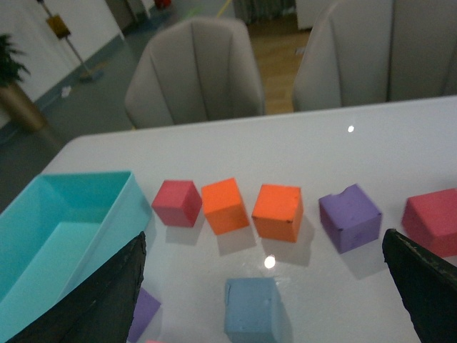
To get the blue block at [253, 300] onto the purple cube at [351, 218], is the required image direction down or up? up
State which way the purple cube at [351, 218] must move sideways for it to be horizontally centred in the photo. left
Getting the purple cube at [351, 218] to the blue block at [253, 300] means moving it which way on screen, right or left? left
